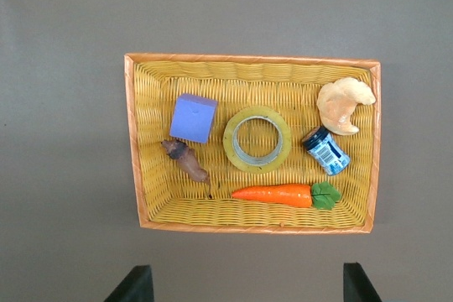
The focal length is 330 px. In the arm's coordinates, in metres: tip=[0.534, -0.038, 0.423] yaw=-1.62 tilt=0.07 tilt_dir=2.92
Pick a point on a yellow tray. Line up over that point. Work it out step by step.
Yellow tray: at (283, 84)
Where the gripper would land: (264, 141)
Error right in the image ≈ 0.035 m
Error up in the image ≈ 0.100 m
Image right, in the arm's axes = (cos(yaw), sin(yaw)) = (cos(-1.62), sin(-1.62)) = (-0.049, -0.999)
Image up, in the arm's axes = (-sin(yaw), cos(yaw)) = (0.999, -0.049)
Move = error right * image right + error up * image up = 0.035 * (-0.049, -0.999) + 0.100 * (0.999, -0.049) = (0.098, -0.040) m
Goal = tip + move = (0.534, -0.038) + (0.098, -0.040) = (0.632, -0.078) m
Distance to move = sqrt(0.098^2 + (-0.040)^2) = 0.106 m
Lined up to begin with (within 0.02 m)? 0.106 >= 0.02, so no
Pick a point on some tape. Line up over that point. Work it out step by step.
Tape: at (248, 164)
Where the gripper would land: (264, 141)
Error right in the image ≈ -0.026 m
Error up in the image ≈ -0.029 m
Image right, in the arm's axes = (cos(yaw), sin(yaw)) = (cos(-1.62), sin(-1.62)) = (-0.049, -0.999)
Image up, in the arm's axes = (-sin(yaw), cos(yaw)) = (0.999, -0.049)
Move = error right * image right + error up * image up = -0.026 * (-0.049, -0.999) + (-0.029) * (0.999, -0.049) = (-0.028, 0.027) m
Goal = tip + move = (0.534, -0.038) + (-0.028, 0.027) = (0.506, -0.011) m
Distance to move = sqrt((-0.028)^2 + 0.027^2) = 0.039 m
Lined up to begin with (within 0.02 m)? 0.039 >= 0.02, so no
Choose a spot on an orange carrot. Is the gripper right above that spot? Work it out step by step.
Orange carrot: at (289, 195)
Where the gripper would land: (264, 141)
Error right in the image ≈ 0.044 m
Error up in the image ≈ -0.091 m
Image right, in the arm's axes = (cos(yaw), sin(yaw)) = (cos(-1.62), sin(-1.62)) = (-0.049, -0.999)
Image up, in the arm's axes = (-sin(yaw), cos(yaw)) = (0.999, -0.049)
Move = error right * image right + error up * image up = 0.044 * (-0.049, -0.999) + (-0.091) * (0.999, -0.049) = (-0.093, -0.039) m
Goal = tip + move = (0.534, -0.038) + (-0.093, -0.039) = (0.441, -0.077) m
Distance to move = sqrt((-0.093)^2 + (-0.039)^2) = 0.101 m
Lined up (within 0.02 m)? 0.101 >= 0.02, so no
